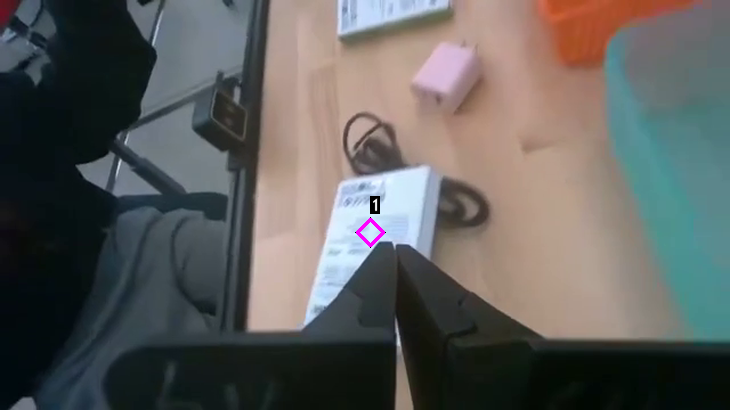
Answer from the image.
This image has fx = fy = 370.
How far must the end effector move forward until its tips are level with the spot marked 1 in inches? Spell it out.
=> five inches
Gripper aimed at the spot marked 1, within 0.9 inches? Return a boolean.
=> false
